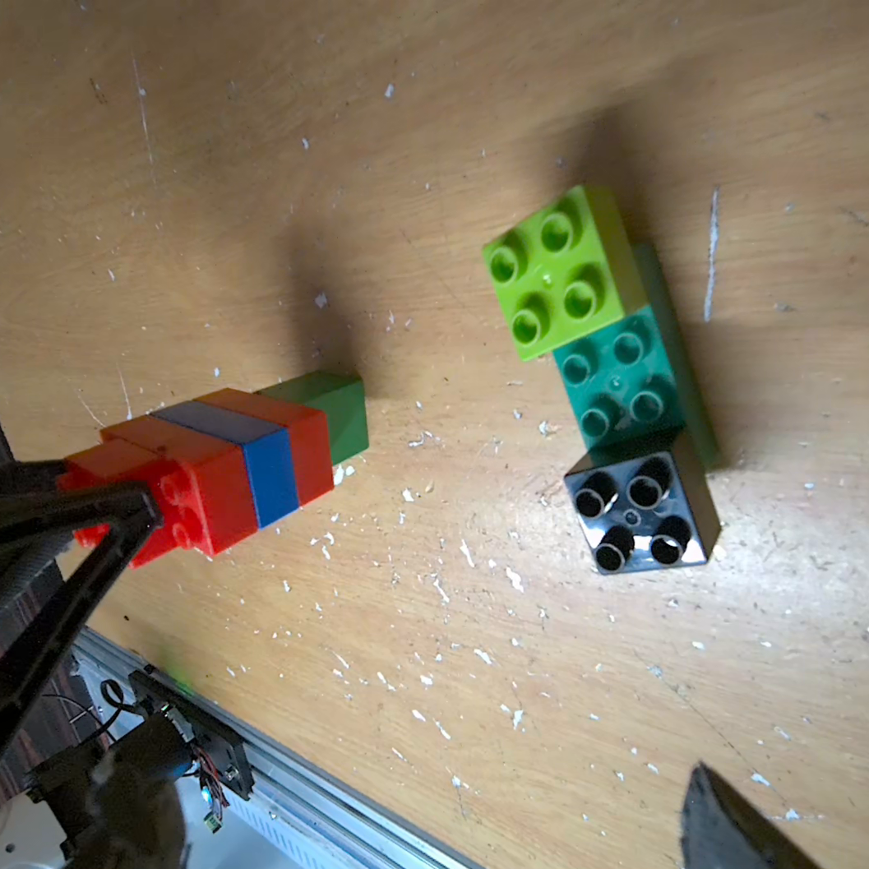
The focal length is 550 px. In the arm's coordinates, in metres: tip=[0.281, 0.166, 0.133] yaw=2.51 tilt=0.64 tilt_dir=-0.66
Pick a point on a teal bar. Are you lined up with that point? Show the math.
Teal bar: pixel (621, 384)
Going straight down, the gripper lands at: (605, 569)
Error right in the picture ≈ -0.010 m (measured parallel to the ground, though from here the point appears right of the landing spot)
Error up in the picture ≈ 0.045 m
Picture right, in the arm's axes = (cos(yaw), sin(yaw)) = (cos(2.51), sin(2.51)) = (-0.807, 0.590)
Picture up, in the arm's axes = (-sin(yaw), cos(yaw)) = (-0.590, -0.807)
Move = error right · picture right + error up · picture up = -0.010 · (-0.807, 0.590) + 0.045 · (-0.590, -0.807) = (-0.018, -0.042) m
Target = tip + move = (0.281, 0.166) + (-0.018, -0.042) = (0.263, 0.124) m
Length of the move = √((-0.018)² + (-0.042)²) = 0.046 m
Lined up (within 0.02 m)? 0.046 ≥ 0.02, so no
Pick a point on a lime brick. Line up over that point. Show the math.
Lime brick: pixel (557, 268)
Going straight down, the gripper lands at: (605, 569)
Error right in the picture ≈ -0.024 m
Error up in the picture ≈ 0.074 m
Picture right, in the arm's axes = (cos(yaw), sin(yaw)) = (cos(2.51), sin(2.51)) = (-0.807, 0.590)
Picture up, in the arm's axes = (-sin(yaw), cos(yaw)) = (-0.590, -0.807)
Move = error right · picture right + error up · picture up = -0.024 · (-0.807, 0.590) + 0.074 · (-0.590, -0.807) = (-0.024, -0.074) m
Target = tip + move = (0.281, 0.166) + (-0.024, -0.074) = (0.257, 0.092) m
Length of the move = √((-0.024)² + (-0.074)²) = 0.078 m
Lined up before the move (within 0.02 m)? 0.078 ≥ 0.02, so no
